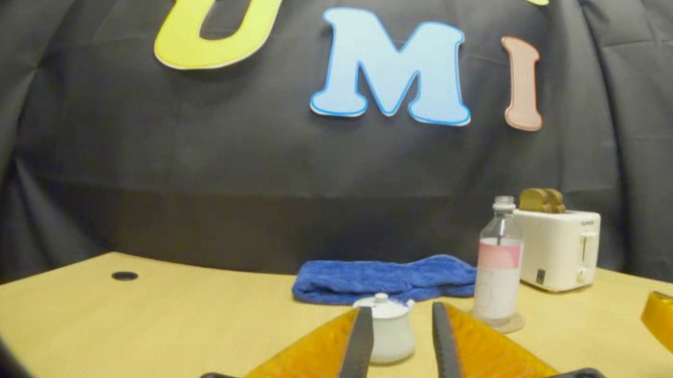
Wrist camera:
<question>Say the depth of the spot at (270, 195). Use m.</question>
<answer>Maybe 0.647 m.</answer>
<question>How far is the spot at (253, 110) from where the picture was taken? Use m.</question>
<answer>The spot at (253, 110) sits about 0.642 m away.</answer>
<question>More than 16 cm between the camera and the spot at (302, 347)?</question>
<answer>no</answer>
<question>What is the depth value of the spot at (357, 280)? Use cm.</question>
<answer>Roughly 52.7 cm.</answer>
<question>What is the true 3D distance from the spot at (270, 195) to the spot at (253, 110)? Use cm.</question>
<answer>I get 21.4 cm.</answer>
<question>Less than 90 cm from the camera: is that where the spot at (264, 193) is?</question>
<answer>yes</answer>
